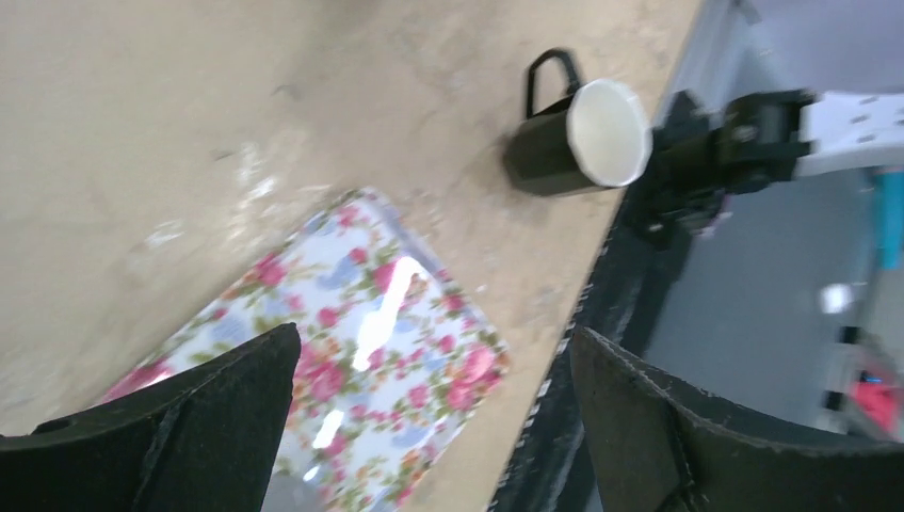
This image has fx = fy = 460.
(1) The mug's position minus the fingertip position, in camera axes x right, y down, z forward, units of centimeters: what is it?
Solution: (9.7, -10.6, 19.0)
